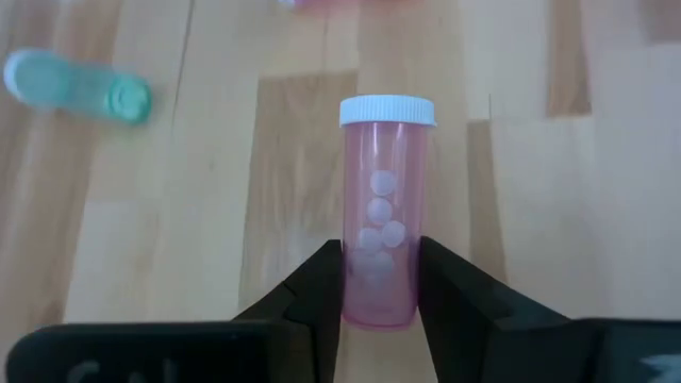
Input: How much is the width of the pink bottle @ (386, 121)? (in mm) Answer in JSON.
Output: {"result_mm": 21}
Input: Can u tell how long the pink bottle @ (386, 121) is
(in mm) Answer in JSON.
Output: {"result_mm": 61}
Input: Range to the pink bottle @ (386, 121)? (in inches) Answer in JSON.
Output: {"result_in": 3.4}
